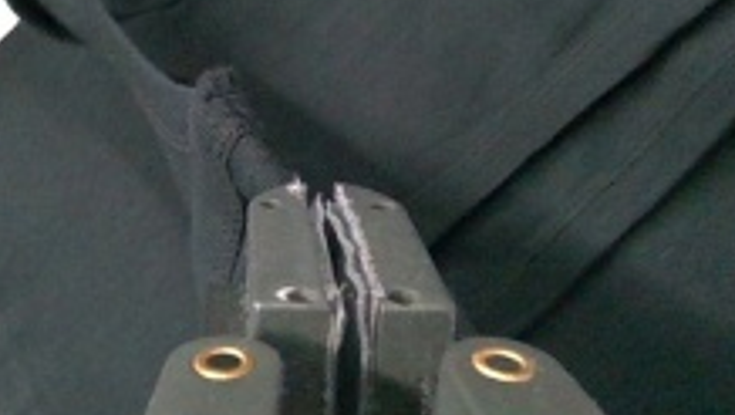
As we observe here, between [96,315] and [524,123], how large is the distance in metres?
0.138

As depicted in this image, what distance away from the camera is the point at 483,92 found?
7.94 inches

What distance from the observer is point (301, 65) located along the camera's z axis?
23.3 centimetres

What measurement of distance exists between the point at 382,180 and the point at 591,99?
0.055 meters

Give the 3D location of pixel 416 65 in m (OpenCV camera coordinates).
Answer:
(0.013, -0.041, 0.216)

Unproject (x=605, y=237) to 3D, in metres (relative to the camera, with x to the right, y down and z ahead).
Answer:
(0.050, 0.006, 0.169)

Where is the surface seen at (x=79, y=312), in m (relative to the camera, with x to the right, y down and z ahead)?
(-0.092, 0.034, 0.224)

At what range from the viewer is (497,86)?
20.2 cm

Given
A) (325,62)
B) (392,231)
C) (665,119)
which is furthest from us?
(325,62)

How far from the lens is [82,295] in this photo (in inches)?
8.96

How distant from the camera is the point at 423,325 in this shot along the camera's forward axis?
3.22 inches

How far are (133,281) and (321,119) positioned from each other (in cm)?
7.7

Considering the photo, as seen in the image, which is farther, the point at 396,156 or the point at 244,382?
the point at 396,156

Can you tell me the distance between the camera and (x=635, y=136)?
0.591ft

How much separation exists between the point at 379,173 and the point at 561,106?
0.048 metres

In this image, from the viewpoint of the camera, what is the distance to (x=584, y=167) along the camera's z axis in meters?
0.180

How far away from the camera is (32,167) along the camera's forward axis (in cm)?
27.0

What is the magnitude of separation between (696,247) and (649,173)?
0.020m

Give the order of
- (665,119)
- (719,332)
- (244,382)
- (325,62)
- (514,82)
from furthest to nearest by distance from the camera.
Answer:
(325,62)
(514,82)
(665,119)
(719,332)
(244,382)

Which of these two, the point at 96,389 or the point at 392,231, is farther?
the point at 96,389

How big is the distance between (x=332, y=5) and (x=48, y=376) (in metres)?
0.150

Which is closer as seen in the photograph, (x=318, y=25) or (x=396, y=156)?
(x=396, y=156)

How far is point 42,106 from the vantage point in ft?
0.945
